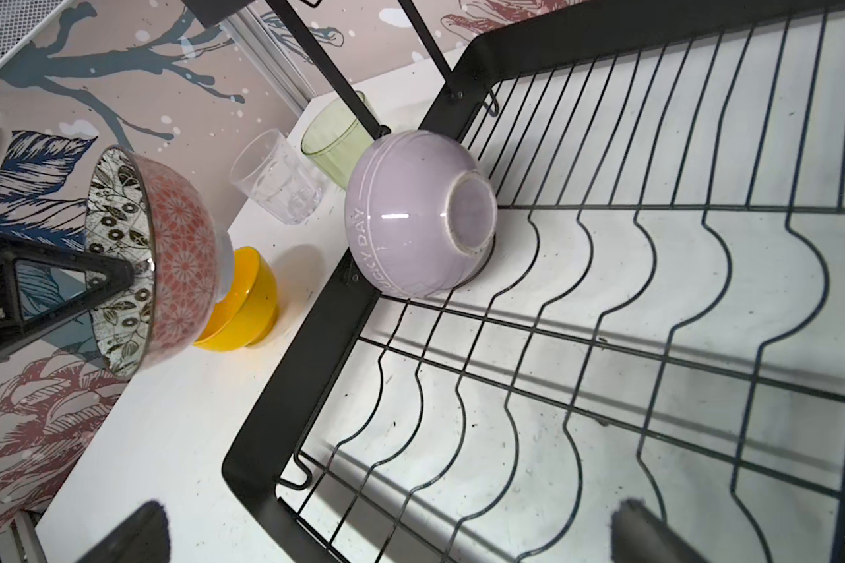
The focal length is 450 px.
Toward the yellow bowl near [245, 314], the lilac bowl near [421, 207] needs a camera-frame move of 161 mm left, 76 mm down and 172 mm forward.
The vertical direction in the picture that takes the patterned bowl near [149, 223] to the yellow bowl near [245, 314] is down.
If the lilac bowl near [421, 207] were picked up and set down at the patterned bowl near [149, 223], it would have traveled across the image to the left.
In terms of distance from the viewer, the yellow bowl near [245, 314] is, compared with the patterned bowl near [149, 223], farther.
